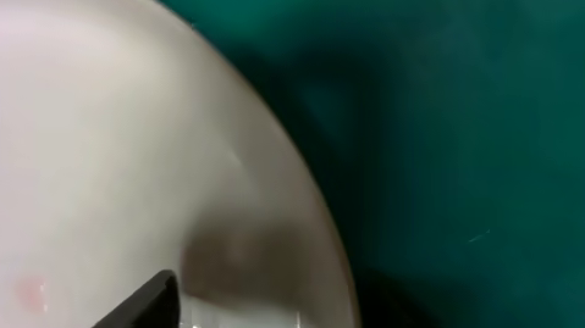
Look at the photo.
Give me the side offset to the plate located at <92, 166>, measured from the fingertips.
The left-right offset of the plate located at <92, 166> with respect to the end effector is 1.9 inches to the left.

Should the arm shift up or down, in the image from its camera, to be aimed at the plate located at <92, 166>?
Going by the hand-eye camera, the hand must shift toward the plate located at <92, 166> up.

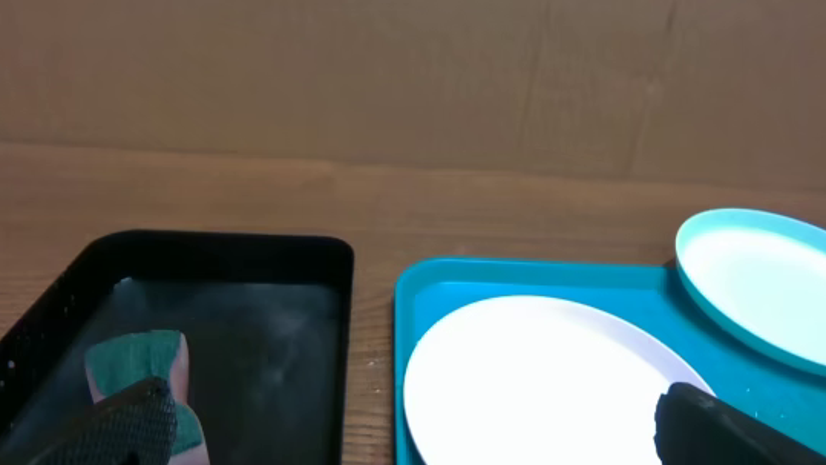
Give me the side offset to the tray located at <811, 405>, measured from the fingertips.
The left-right offset of the tray located at <811, 405> with respect to the end effector is 10.1 inches to the right.

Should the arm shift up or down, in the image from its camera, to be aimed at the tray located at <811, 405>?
Going by the hand-eye camera, the hand must shift toward the tray located at <811, 405> down.

